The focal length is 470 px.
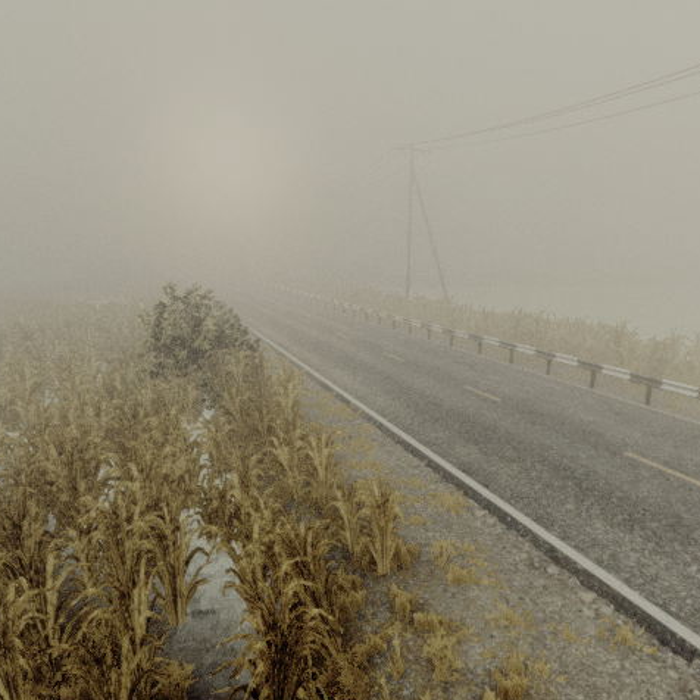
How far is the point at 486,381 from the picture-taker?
15.5m

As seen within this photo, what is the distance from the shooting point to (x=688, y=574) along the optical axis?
6020 mm

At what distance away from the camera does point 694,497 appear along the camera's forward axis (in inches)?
307

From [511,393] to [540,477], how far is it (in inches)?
217

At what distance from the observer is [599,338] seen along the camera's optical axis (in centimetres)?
2072

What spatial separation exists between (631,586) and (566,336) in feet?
53.2

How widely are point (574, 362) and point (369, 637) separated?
42.4ft

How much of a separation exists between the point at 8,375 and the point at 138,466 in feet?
30.0

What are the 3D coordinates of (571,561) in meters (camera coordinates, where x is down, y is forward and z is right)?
(3.11, 6.56, 3.26)

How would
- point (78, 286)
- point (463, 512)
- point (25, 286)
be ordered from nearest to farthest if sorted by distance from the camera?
point (463, 512)
point (78, 286)
point (25, 286)

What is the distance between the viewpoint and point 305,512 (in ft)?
27.8

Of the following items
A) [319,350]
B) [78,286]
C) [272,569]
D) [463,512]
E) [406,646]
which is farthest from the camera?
[78,286]

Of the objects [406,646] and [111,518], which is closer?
[406,646]

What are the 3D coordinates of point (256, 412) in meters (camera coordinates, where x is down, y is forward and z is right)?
(1.41, 10.48, -2.03)

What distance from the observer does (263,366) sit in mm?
13294

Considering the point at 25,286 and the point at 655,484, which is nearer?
the point at 655,484

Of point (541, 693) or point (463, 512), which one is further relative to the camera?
point (463, 512)

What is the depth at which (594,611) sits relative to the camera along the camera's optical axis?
5733mm

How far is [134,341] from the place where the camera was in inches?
698

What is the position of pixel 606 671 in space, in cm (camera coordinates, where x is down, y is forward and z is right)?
(360, 489, 287)
